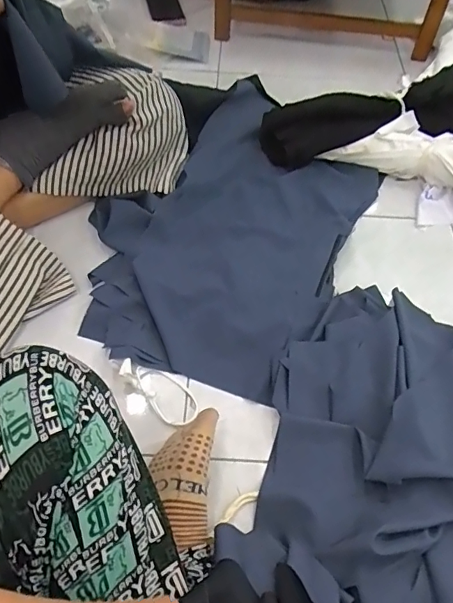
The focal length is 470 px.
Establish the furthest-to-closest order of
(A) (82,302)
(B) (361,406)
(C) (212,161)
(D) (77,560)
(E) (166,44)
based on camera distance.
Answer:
(E) (166,44) → (C) (212,161) → (A) (82,302) → (B) (361,406) → (D) (77,560)

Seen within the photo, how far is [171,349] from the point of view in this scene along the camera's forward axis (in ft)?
1.97

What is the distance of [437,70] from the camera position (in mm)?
926

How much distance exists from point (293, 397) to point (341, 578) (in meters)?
0.19

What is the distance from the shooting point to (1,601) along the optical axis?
0.25 meters

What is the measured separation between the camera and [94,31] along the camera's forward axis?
1.01m

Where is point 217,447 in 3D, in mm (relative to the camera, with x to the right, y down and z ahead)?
(-10, 169, 538)

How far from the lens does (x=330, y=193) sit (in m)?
0.74

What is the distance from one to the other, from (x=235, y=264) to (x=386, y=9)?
39.99 inches

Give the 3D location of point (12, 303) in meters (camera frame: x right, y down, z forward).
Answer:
(-0.280, 0.003, 0.608)

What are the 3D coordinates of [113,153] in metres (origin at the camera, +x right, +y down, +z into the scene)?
(-0.170, -0.223, 0.702)

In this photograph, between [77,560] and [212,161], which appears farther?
[212,161]

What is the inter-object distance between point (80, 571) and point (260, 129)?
68.9 centimetres

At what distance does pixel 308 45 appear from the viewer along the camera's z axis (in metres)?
1.12

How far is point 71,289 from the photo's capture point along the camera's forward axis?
2.124 feet

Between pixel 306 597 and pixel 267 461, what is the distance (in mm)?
144

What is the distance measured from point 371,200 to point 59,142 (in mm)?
489

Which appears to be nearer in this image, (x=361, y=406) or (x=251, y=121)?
(x=361, y=406)

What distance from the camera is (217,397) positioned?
1.895 feet

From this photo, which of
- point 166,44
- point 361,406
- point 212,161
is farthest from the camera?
point 166,44

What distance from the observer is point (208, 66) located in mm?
1015

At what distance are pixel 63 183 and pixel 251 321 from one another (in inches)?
13.53

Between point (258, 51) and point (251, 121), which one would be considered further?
point (258, 51)
